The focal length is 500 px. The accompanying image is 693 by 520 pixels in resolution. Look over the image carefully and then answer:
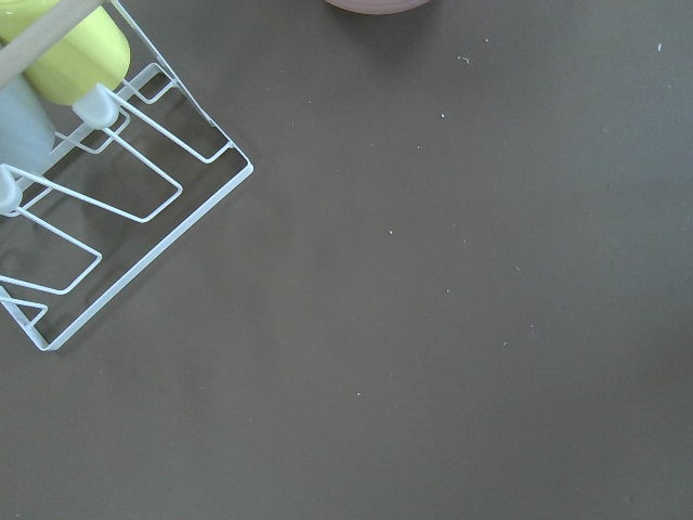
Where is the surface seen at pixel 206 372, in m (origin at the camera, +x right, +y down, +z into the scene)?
(-0.113, 0.088, 0.404)

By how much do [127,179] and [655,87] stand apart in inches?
17.92

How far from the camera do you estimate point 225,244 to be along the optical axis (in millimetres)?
420

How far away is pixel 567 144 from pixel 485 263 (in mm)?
123

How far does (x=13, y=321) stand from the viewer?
0.419m

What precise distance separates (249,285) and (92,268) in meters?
0.135

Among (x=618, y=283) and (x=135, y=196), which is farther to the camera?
(x=135, y=196)

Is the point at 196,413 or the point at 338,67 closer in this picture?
the point at 196,413

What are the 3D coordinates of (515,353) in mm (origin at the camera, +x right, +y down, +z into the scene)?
(132, 71, 394)

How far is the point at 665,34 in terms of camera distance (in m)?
0.429

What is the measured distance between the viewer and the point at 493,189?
41.6 centimetres

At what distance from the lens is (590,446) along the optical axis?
1.247 ft

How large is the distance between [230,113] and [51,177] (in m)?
0.165

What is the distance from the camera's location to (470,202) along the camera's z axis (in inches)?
16.33

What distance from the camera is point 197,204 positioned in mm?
427

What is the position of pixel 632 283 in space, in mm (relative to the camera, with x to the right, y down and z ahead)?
(226, 16, 397)

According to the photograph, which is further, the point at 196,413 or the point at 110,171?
the point at 110,171

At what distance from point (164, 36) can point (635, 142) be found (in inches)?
16.45

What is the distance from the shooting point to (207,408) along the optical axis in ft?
1.311

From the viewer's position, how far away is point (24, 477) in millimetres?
398

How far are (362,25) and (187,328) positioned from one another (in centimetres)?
30.2
